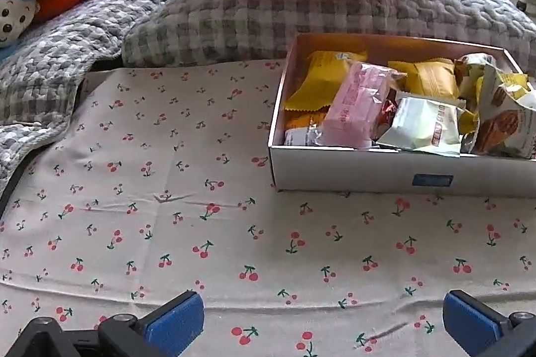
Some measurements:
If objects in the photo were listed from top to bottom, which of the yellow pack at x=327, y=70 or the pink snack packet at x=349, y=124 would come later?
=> the pink snack packet
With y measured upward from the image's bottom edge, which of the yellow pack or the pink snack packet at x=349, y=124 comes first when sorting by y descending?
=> the yellow pack
